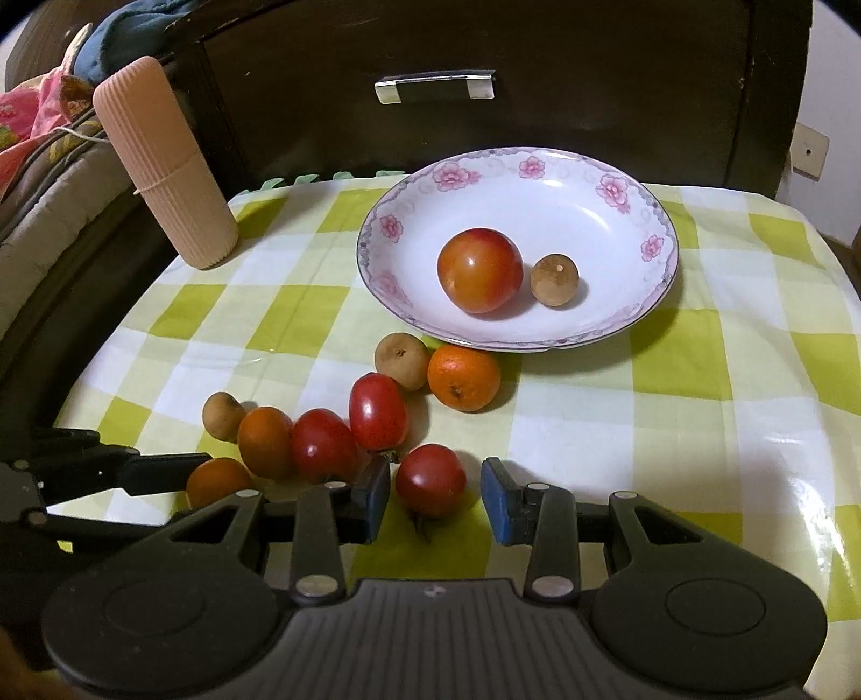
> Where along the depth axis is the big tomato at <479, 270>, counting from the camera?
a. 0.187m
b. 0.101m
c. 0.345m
a.
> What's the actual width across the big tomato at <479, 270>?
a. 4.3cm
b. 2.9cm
a.
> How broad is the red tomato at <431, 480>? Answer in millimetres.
28mm
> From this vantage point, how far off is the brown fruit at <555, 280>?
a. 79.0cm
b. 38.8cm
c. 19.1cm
c.
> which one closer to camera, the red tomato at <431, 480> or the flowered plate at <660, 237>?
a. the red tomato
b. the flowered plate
a.
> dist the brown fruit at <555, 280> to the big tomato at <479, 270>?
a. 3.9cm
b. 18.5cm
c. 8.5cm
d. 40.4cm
a.
